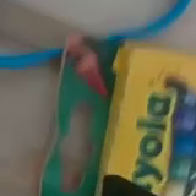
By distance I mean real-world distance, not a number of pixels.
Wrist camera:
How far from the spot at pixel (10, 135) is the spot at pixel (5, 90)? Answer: Somewhere around 15 mm.
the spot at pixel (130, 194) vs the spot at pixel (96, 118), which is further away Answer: The spot at pixel (96, 118), by depth.
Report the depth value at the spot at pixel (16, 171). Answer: 130 mm.
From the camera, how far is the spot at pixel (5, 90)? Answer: The camera is 127 mm from the spot at pixel (5, 90).
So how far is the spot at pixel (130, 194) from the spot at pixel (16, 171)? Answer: Estimated: 50 mm.
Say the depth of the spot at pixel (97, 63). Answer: It's about 129 mm away.
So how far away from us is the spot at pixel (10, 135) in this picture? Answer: About 129 mm.
